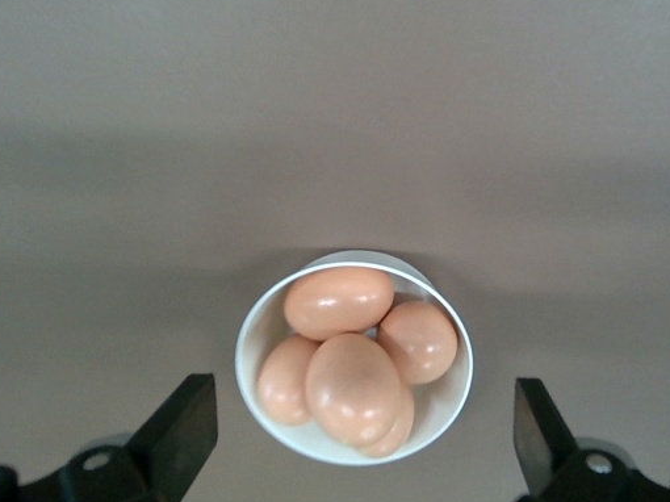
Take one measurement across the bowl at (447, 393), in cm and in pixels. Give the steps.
True size ≈ 11.8 cm
Edge pixels: (281, 281), (426, 445)
Apparent size = √((426 - 281)² + (445 - 281)²) = 219 px
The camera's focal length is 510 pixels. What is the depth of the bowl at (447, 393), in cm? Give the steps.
Distance from the camera = focal length · true size / apparent size = 510 · 11.8 / 219 = 27.5 cm
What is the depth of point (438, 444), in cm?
32.7
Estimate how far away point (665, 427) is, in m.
0.324
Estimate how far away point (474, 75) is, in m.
0.261
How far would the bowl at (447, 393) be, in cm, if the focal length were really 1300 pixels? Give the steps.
Distance from the camera = focal length · true size / apparent size = 1300 · 11.8 / 219 = 70.0 cm
